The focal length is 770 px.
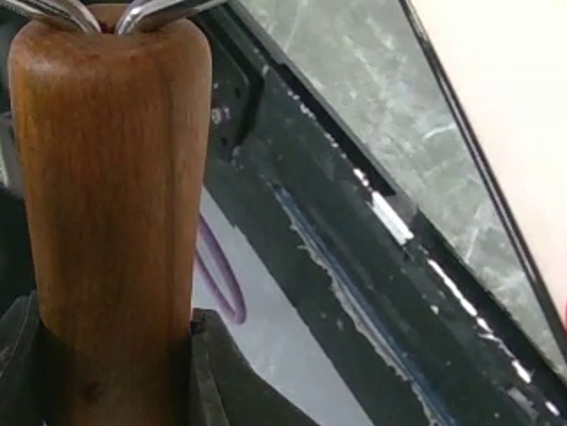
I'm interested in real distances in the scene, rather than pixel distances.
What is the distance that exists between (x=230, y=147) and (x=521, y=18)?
0.228 meters

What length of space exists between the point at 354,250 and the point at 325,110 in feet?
0.248

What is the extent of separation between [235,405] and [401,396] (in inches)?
13.24

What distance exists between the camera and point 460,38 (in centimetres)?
32.0

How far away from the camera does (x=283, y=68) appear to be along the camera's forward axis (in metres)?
0.437

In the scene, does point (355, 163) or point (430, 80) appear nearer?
point (430, 80)

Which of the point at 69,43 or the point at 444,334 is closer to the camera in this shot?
the point at 69,43

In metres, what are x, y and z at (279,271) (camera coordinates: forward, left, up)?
(0.483, 0.004, -0.036)

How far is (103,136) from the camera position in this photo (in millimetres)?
98

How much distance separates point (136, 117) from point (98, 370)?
0.043 m

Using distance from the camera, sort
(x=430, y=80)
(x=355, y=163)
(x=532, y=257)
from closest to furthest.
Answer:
(x=532, y=257) → (x=430, y=80) → (x=355, y=163)

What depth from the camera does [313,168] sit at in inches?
17.05

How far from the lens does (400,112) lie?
1.208 feet

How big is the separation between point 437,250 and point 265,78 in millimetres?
146

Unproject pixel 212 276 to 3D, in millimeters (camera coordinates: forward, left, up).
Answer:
(569, 54, -47)

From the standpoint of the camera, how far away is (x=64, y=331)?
0.378ft

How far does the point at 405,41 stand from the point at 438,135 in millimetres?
44

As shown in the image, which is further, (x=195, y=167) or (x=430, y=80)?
(x=430, y=80)

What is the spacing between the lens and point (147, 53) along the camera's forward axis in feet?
0.316

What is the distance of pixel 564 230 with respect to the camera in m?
0.305

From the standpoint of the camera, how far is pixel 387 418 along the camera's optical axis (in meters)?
0.428

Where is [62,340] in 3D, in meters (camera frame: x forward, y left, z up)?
(0.116, 0.035, -0.020)

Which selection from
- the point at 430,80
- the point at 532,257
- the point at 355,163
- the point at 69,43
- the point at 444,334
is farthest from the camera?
the point at 355,163
